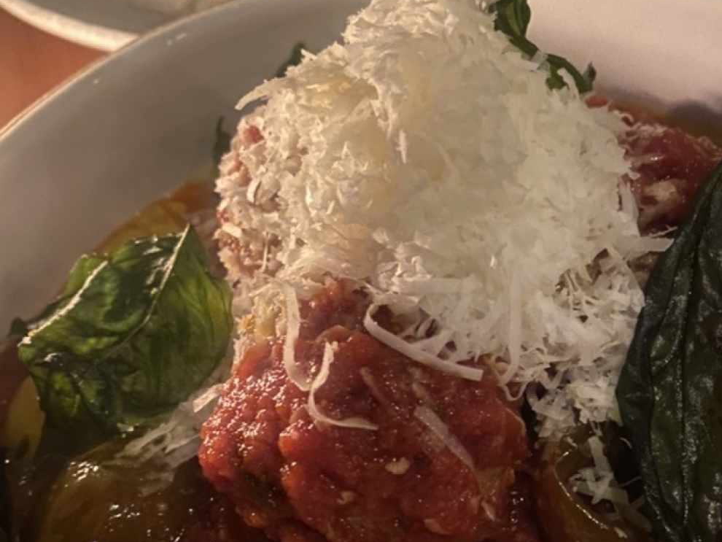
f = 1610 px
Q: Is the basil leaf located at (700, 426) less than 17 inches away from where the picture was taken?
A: Yes.
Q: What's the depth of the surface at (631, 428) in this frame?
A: 9.7 inches.
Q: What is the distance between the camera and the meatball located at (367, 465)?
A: 9.2 inches.
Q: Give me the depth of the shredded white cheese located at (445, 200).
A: 9.3 inches.
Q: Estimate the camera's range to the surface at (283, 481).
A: 9.2 inches.
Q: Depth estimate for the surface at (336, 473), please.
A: 9.2 inches.
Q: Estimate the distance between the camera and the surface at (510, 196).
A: 9.4 inches.
